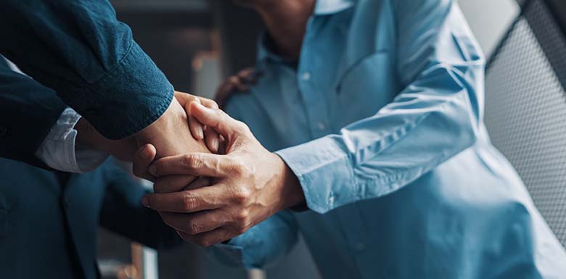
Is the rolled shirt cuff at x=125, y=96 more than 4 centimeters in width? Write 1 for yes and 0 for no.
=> 1
